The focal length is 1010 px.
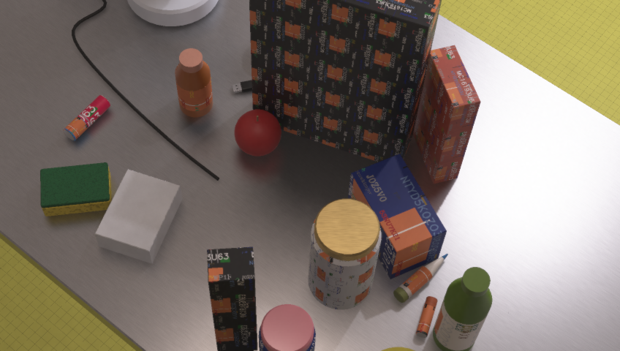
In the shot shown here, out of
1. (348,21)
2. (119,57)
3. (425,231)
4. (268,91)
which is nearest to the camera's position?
(348,21)

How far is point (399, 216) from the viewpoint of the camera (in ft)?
4.002

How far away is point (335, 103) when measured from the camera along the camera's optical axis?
127.1 centimetres

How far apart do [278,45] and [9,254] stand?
42.72 inches

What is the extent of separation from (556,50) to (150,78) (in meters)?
1.278

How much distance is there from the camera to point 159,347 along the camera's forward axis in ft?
3.960

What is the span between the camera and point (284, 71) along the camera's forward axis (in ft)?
4.112

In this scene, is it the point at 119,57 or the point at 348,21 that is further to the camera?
the point at 119,57

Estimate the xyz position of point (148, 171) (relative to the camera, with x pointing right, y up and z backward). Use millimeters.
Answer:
(-212, 5, -1331)

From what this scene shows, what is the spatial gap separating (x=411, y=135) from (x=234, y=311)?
1.285ft

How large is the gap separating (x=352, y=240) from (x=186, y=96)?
0.349 m

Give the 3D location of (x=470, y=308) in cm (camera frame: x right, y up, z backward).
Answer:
(17.6, -14.5, -110.8)

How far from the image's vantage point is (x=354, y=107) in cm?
126.4

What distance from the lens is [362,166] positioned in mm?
1345

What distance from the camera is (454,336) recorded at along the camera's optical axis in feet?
3.831

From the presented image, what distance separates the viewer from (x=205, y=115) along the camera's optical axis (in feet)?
4.524

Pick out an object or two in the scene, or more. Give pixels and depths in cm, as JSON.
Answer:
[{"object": "USB stick", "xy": [243, 87], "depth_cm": 139.4}, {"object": "jar", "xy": [343, 253], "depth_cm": 111.3}, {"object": "bottle", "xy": [194, 83], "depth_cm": 131.3}]

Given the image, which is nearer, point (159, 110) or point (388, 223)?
point (388, 223)
